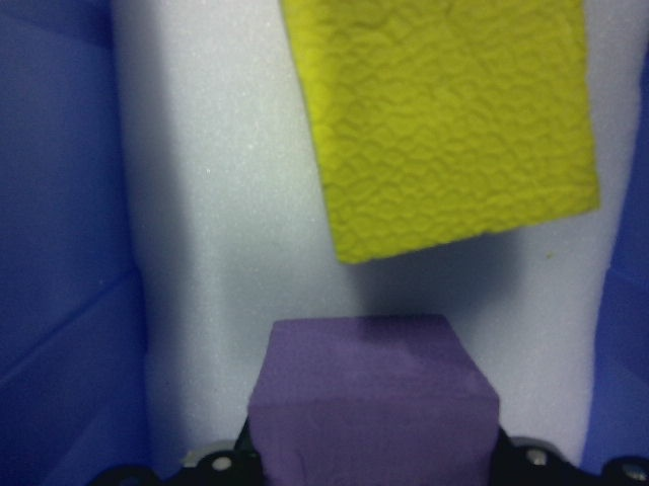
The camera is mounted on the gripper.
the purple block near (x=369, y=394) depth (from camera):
113 mm
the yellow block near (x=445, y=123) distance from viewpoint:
97 mm
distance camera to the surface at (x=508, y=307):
173 mm
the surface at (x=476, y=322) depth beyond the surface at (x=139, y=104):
23 mm
